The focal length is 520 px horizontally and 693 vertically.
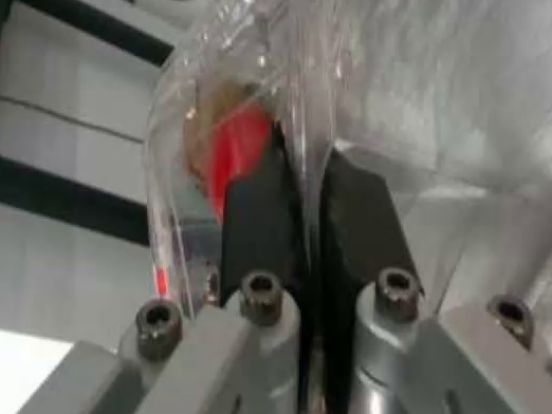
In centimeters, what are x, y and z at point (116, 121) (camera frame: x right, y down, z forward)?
(-40.2, -16.1, 125.9)

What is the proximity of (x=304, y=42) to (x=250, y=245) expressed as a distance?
47 mm

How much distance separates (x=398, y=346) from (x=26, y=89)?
1.204m

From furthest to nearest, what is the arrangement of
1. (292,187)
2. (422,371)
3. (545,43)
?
(545,43) → (292,187) → (422,371)

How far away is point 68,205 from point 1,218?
0.410ft

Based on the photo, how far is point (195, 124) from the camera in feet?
0.500

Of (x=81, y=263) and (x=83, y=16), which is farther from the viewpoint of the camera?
(x=83, y=16)

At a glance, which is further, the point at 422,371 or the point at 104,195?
the point at 104,195

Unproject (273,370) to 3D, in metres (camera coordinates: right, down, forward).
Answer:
(-0.001, 0.021, 0.090)

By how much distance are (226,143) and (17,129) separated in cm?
103.1

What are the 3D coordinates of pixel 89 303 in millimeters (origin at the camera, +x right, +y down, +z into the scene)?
(-320, 124, 866)

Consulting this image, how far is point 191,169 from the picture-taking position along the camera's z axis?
0.507ft

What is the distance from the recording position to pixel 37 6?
1.185 metres

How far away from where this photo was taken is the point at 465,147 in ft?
0.934

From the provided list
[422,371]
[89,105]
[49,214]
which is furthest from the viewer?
[89,105]

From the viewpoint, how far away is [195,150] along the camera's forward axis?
0.153m

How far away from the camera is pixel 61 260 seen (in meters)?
0.870

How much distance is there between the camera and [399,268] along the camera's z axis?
98 mm

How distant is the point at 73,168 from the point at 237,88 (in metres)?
1.003

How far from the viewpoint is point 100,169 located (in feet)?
3.625

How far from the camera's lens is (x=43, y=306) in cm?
80.6

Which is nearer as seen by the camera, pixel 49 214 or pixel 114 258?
pixel 49 214

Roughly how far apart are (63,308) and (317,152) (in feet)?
2.643
